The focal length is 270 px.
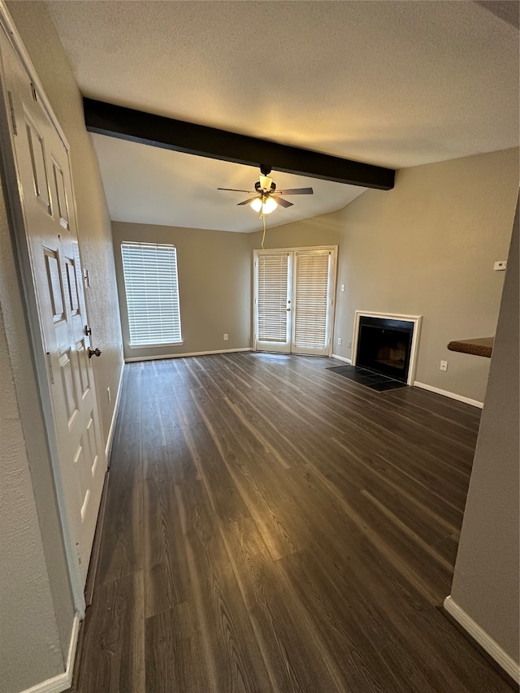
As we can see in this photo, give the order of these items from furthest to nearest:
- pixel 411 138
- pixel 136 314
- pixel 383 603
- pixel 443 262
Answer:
pixel 136 314
pixel 443 262
pixel 411 138
pixel 383 603

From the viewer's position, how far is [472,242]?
3.10 meters

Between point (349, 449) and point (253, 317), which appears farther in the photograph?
point (253, 317)

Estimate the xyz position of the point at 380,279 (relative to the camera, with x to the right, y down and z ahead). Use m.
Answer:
(1.87, -1.04, 4.25)

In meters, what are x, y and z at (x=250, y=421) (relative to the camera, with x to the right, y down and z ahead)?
(-0.10, 0.78, 2.87)

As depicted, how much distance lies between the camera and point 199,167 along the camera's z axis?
3.18 meters

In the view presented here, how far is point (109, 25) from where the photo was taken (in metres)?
1.51

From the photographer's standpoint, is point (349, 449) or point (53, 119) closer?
point (53, 119)

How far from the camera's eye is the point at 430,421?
2857 mm

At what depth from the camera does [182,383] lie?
3979mm

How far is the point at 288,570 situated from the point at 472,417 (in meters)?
2.69

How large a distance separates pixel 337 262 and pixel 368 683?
16.8ft

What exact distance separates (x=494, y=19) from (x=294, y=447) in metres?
2.92

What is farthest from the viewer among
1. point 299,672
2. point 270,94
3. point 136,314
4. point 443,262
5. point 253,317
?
point 253,317

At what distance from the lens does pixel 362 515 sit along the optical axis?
1661mm

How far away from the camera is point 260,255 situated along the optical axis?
5.65 metres

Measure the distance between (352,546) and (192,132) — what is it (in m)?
3.39

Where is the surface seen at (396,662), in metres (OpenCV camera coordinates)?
(0.50, 1.15, 1.00)

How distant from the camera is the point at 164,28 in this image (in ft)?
5.03

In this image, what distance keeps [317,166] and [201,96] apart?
1536 mm

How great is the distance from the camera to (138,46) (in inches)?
64.9

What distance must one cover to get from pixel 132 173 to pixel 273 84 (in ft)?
6.78

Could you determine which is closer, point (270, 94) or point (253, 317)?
point (270, 94)
